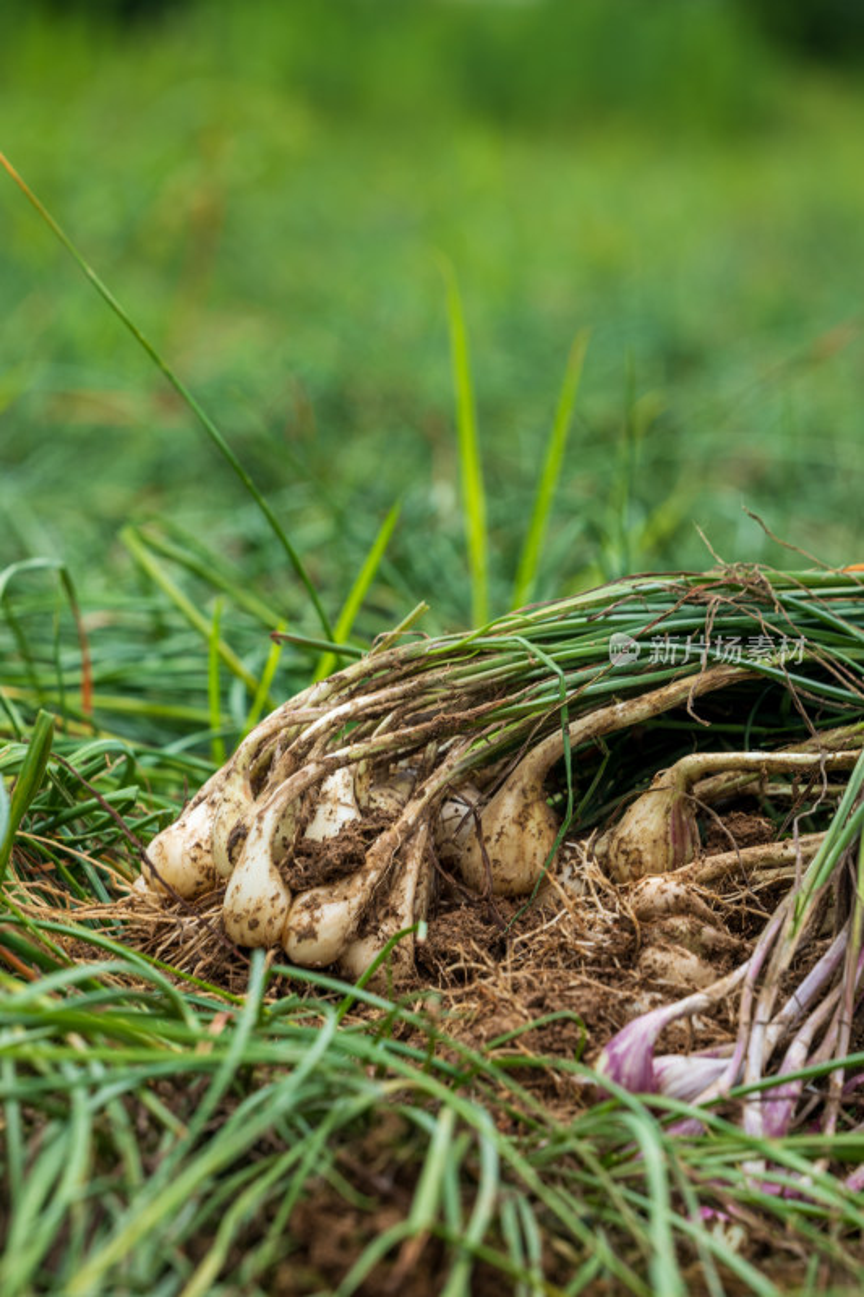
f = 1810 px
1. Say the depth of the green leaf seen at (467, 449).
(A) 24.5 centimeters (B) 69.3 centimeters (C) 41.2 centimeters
B
